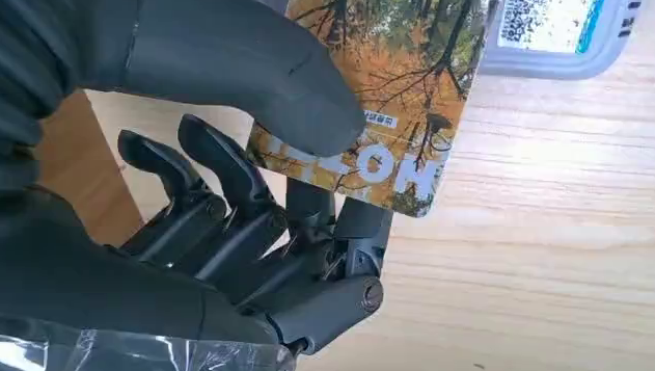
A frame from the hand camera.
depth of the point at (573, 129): 18.4 cm
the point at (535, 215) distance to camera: 20.9 cm
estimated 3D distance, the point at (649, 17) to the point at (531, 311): 15.5 cm
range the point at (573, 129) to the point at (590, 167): 2.1 cm
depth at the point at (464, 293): 24.4 cm
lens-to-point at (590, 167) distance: 19.1 cm
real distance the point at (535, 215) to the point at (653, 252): 6.0 cm
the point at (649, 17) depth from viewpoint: 15.7 cm
